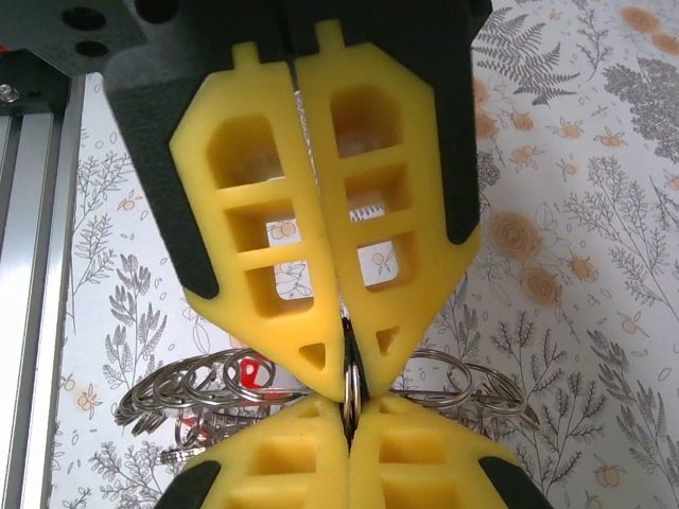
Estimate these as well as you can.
Query: How distant is the metal bar at 46,389 from the gripper fingertips? Give it in cm.
Result: Approx. 22.9cm.
